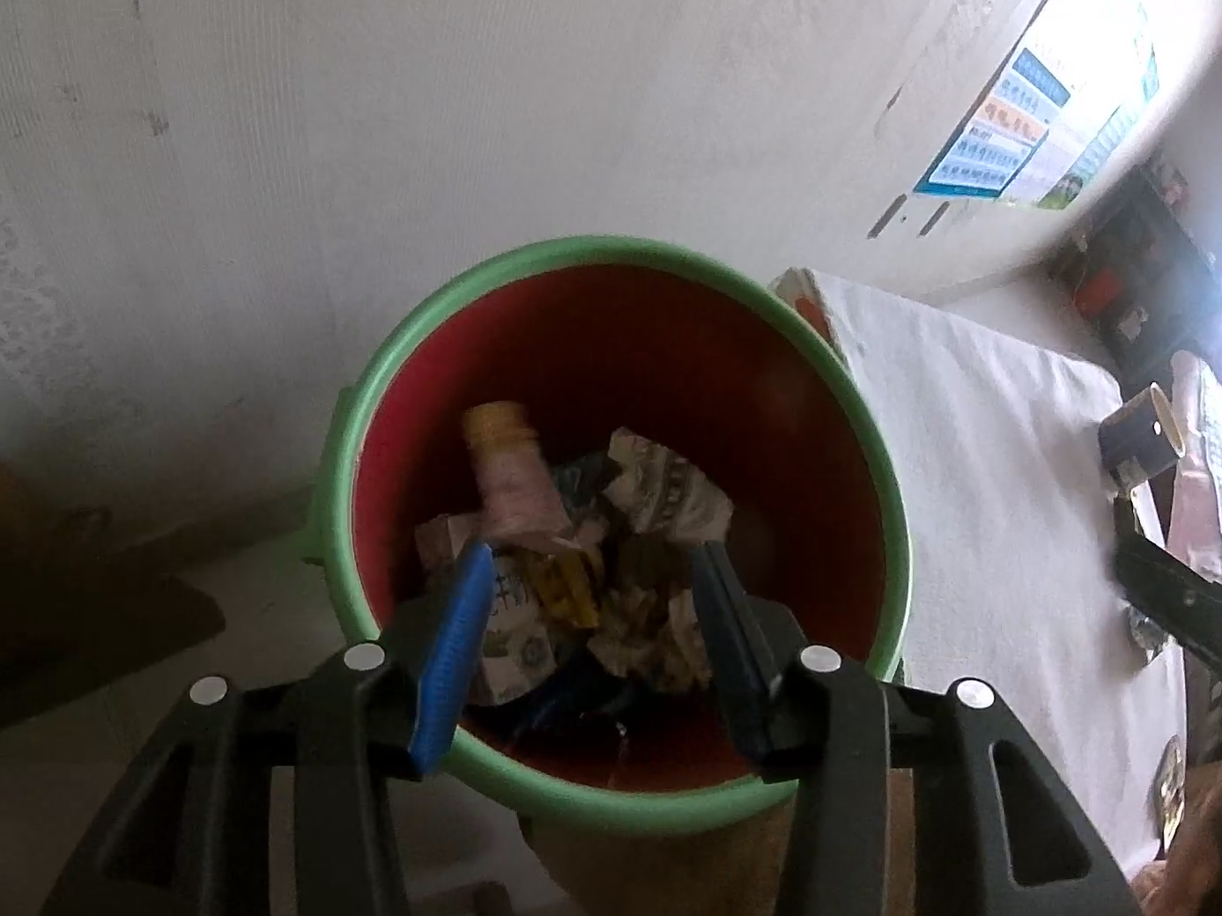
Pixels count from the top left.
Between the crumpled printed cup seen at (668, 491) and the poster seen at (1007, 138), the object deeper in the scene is the poster.
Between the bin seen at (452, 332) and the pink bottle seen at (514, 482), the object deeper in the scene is the pink bottle.
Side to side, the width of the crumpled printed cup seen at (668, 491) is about 1.9 inches.
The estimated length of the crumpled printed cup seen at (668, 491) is 2.8 inches.
